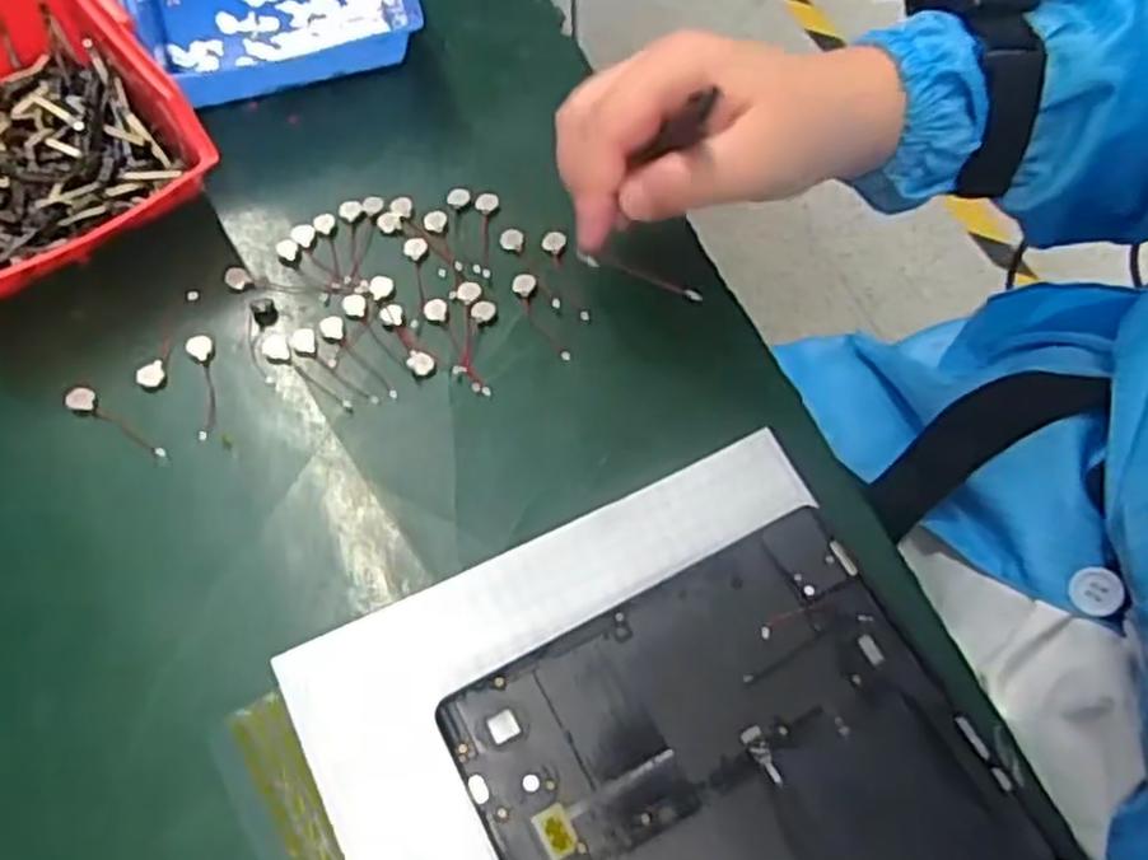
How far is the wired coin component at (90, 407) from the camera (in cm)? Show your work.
Opposite edges: (64, 395), (168, 454)
Real size ≈ 4.5 cm
Size in pixels = sqrt((168 - 64)^2 + (454 - 395)^2) = 120 px
Focal length ≈ 900 px
Distance from the camera = focal length * real size / size in pixels = 900 * 4.5 / 120 = 33.8 cm
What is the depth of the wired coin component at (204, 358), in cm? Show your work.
Opposite edges: (198, 334), (212, 432)
Real size ≈ 3.9 cm
Size in pixels = sqrt((212 - 198)^2 + (432 - 334)^2) = 99 px
Distance from the camera = focal length * real size / size in pixels = 900 * 3.9 / 99 = 35.5 cm
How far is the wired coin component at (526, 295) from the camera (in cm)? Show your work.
Opposite edges: (522, 272), (563, 361)
Real size ≈ 4.1 cm
Size in pixels = sqrt((563 - 522)^2 + (361 - 272)^2) = 98 px
Distance from the camera = focal length * real size / size in pixels = 900 * 4.1 / 98 = 37.7 cm
